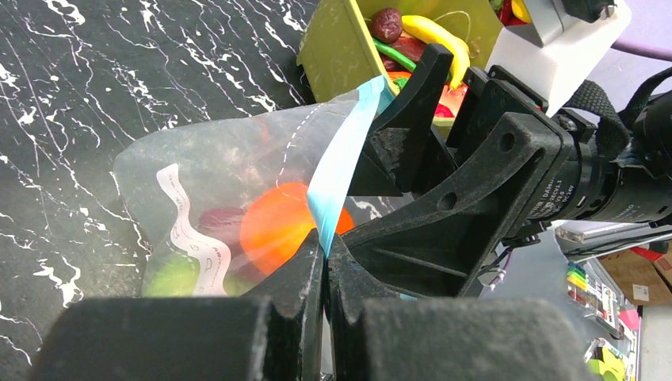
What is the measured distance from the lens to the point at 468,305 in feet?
0.111

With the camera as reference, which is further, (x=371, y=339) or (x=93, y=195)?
(x=93, y=195)

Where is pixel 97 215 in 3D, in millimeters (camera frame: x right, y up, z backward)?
(-231, -22, -337)

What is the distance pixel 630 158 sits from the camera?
6.72 inches

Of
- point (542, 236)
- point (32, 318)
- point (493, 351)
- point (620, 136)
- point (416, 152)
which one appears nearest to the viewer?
point (493, 351)

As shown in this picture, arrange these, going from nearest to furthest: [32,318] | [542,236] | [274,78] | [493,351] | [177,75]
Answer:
1. [493,351]
2. [32,318]
3. [177,75]
4. [274,78]
5. [542,236]

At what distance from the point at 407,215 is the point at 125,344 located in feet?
0.445

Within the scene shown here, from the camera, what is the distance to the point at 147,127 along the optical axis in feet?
1.290

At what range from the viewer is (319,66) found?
0.490 m

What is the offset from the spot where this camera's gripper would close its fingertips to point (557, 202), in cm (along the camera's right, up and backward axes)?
(12.1, 1.4, -2.8)

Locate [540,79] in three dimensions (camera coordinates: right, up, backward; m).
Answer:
(0.097, 0.052, -0.155)

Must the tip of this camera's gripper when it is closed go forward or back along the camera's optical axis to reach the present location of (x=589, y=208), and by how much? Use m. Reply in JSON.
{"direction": "forward", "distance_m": 0.036}

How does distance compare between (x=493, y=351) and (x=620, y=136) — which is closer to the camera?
(x=493, y=351)

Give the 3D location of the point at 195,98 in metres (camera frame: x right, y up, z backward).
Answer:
(-0.173, 0.122, -0.438)

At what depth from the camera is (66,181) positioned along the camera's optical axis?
13.14 inches

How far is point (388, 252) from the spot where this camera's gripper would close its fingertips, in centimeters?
3.7

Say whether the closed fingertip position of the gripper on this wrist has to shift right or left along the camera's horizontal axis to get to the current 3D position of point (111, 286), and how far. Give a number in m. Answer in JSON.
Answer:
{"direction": "left", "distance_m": 0.206}

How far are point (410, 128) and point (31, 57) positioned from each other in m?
0.407

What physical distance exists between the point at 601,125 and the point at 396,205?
0.387 meters

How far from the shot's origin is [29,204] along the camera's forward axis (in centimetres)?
31.3

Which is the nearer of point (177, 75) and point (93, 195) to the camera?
point (93, 195)

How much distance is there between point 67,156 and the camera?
1.123 feet

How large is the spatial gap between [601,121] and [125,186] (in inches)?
15.47

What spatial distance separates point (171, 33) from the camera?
1.491 ft

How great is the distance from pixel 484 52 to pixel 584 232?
46.1 cm

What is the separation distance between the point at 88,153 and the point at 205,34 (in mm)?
237

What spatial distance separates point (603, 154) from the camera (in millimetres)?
174
